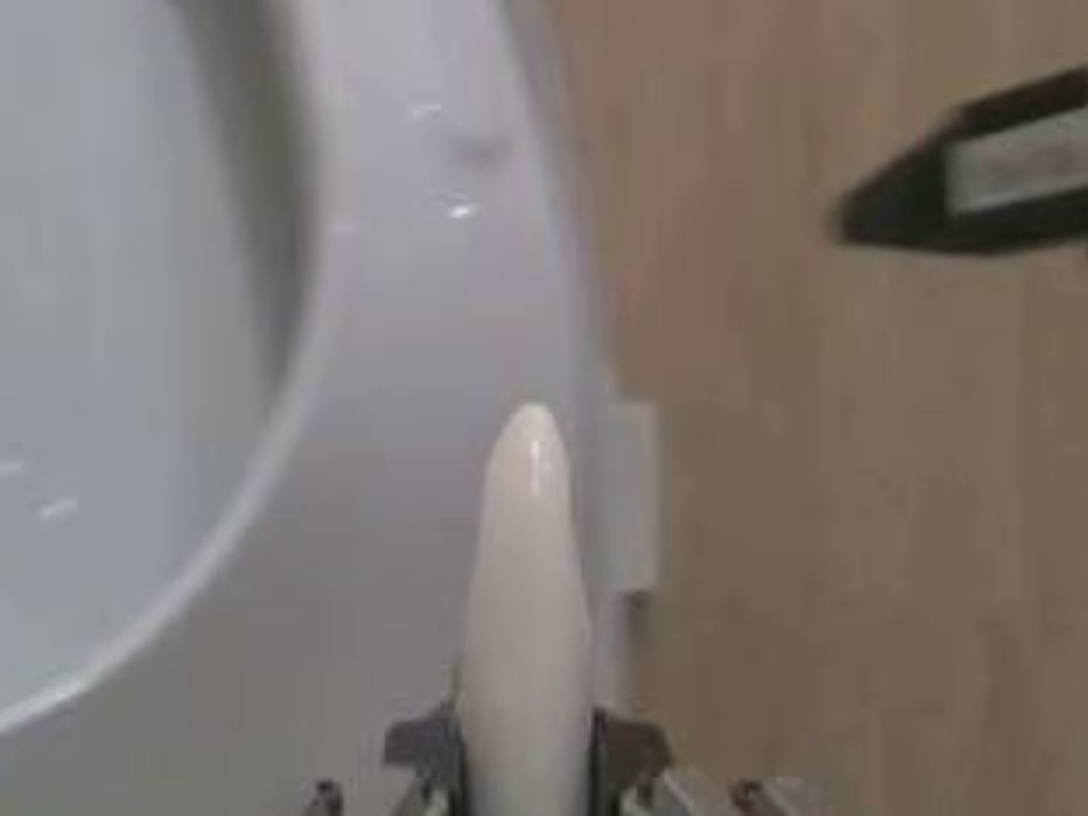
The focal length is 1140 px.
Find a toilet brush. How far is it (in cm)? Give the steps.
Location: (523, 632)
Edges: (463, 646), (592, 646)
Size in the image = 592 − 463 = 129 px
True size ≈ 2.1 cm
Distance = focal length × true size / size in the image = 1140 × 2.1 / 129 = 18.6 cm
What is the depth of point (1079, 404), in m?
0.50
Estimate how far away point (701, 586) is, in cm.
65.7
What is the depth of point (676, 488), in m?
0.67
